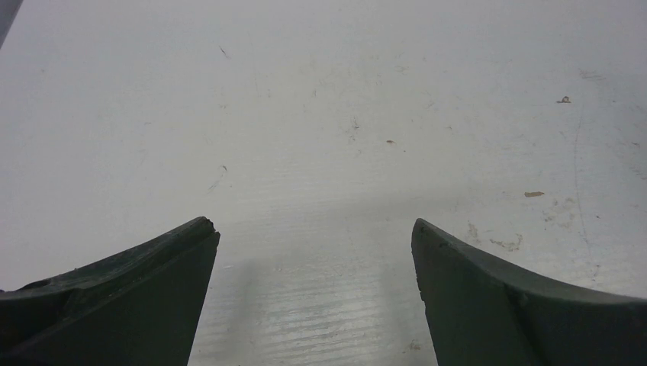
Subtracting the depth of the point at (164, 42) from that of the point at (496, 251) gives -10 cm.
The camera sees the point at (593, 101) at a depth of 25 cm.
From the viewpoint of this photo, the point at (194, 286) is 12 cm away.
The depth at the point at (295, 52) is 28 cm.
